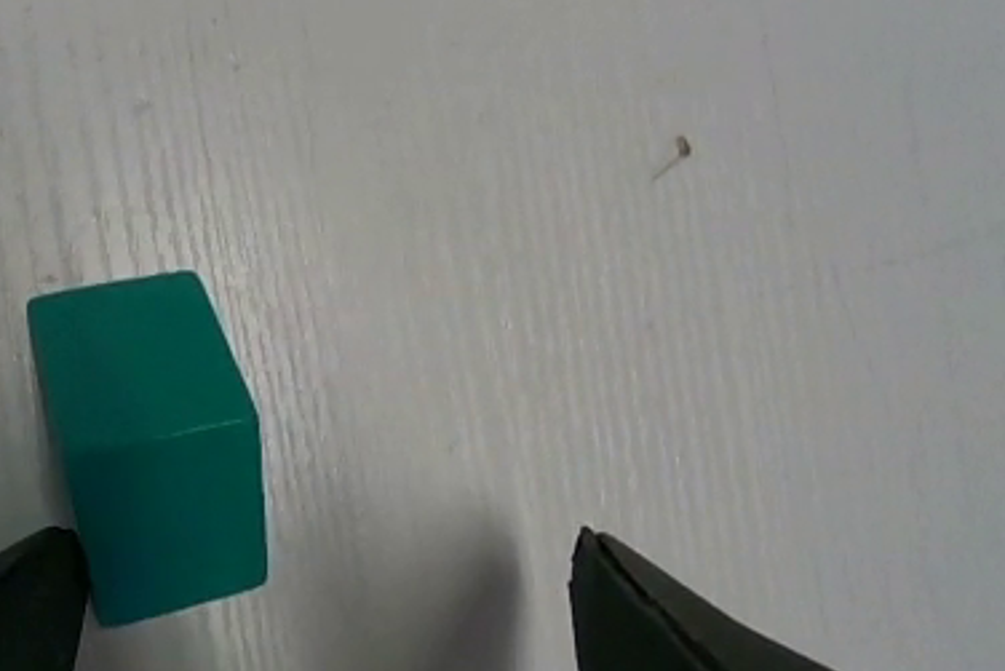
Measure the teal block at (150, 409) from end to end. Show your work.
Actual size ≈ 4.8 cm
Edges: (118, 282), (198, 601)
Size in pixels = √((198 − 118)² + (601 − 282)²) = 329 px
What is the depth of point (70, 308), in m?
0.151
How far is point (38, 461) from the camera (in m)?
0.152
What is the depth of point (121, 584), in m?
0.146
